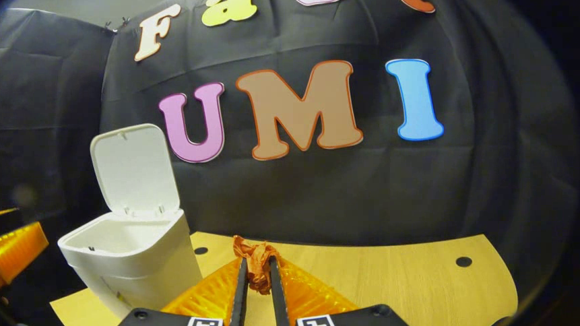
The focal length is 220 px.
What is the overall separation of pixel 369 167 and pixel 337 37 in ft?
1.46

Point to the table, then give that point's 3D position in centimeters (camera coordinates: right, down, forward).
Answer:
[401, 283], at (26.4, 28.6, 37.8)

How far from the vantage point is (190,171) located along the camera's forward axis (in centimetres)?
73.6

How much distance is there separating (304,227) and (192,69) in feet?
2.41

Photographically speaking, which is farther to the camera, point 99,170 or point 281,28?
point 281,28

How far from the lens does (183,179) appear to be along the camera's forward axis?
749 millimetres

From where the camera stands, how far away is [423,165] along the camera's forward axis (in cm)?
54.6

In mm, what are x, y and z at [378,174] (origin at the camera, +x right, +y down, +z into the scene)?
(246, 29, 584)

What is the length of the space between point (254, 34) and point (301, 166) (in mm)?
523

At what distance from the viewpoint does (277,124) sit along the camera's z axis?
639mm

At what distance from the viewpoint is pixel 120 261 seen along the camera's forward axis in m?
0.17

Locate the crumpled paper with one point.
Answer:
[256,259]

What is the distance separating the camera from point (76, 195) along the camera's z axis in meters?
0.68

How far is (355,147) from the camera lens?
59.3cm

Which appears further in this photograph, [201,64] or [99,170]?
[201,64]

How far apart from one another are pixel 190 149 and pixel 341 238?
23.87 inches

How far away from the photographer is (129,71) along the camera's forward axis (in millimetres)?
757

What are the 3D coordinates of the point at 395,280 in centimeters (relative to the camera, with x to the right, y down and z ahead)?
(25.2, 28.5, 39.4)
